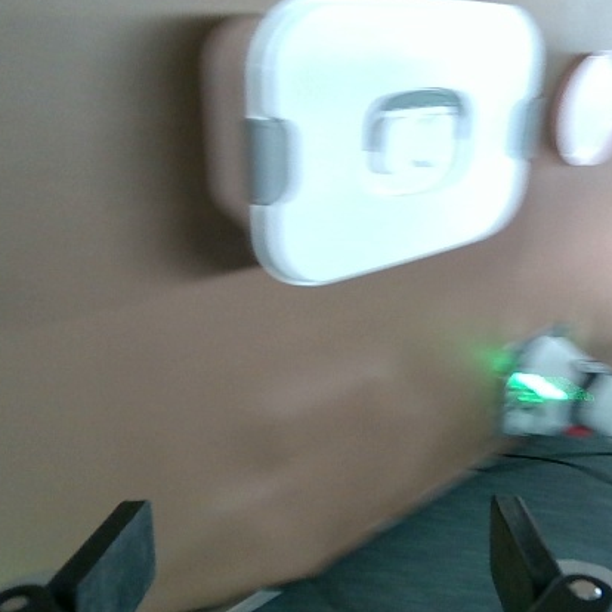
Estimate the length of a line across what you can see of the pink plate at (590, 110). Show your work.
Actual span ≈ 18.4 cm
Edges: (579, 166), (607, 52)
Apparent span = sqrt((607 - 579)^2 + (166 - 52)^2) = 117 px
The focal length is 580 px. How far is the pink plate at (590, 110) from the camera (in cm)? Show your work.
Distance = focal length * actual span / apparent span = 580 * 18.4 / 117 = 91.2 cm
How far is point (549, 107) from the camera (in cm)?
89.7
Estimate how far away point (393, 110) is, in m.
0.503
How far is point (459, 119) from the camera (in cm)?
55.7
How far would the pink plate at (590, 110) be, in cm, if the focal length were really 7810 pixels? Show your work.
Distance = focal length * actual span / apparent span = 7810 * 18.4 / 117 = 1228.2 cm
